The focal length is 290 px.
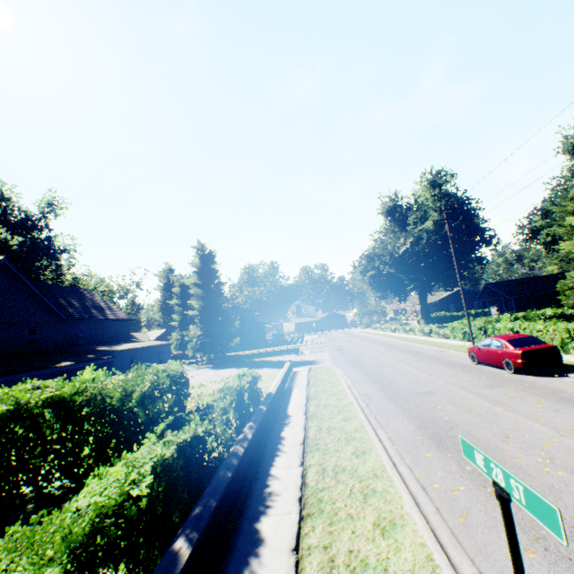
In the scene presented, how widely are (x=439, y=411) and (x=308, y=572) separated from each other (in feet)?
25.1

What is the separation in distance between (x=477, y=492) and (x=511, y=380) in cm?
919

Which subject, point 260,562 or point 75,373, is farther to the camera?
point 75,373

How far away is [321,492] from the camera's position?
5.91 meters

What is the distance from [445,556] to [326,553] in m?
1.67

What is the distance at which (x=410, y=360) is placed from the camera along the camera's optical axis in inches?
800

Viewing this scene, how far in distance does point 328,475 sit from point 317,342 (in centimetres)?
4475

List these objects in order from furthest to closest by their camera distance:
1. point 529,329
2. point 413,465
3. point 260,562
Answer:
point 529,329
point 413,465
point 260,562

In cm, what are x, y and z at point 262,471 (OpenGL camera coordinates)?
(-61, -459, -714)

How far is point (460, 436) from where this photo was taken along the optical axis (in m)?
2.37

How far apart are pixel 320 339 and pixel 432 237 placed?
2855 cm

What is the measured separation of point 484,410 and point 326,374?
10419mm

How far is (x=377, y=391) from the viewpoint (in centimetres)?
1352

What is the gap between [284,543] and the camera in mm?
4680

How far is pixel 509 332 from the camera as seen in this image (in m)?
19.9

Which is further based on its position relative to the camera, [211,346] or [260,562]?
[211,346]

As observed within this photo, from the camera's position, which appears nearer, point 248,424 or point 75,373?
point 248,424

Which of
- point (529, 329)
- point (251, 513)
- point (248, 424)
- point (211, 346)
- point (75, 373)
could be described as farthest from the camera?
point (211, 346)

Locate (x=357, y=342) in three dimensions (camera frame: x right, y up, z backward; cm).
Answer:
(1007, -789, -4106)

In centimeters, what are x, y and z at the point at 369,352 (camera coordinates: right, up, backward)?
(790, -635, -2762)

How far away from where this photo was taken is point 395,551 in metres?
4.22

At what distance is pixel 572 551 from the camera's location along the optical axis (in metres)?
3.97

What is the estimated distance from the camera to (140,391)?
7.03 metres
